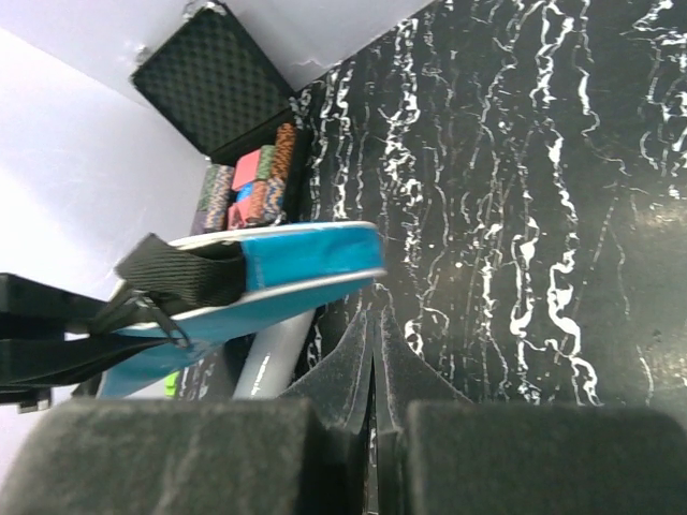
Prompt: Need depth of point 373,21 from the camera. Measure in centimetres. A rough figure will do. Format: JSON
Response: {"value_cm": 76}

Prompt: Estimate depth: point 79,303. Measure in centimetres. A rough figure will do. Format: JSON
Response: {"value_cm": 30}

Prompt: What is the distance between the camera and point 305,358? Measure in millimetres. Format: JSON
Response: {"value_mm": 637}

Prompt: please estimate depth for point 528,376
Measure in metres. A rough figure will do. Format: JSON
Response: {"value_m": 0.41}

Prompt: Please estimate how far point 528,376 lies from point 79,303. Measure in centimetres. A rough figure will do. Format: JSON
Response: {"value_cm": 36}

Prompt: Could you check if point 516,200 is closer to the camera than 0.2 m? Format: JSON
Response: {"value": false}

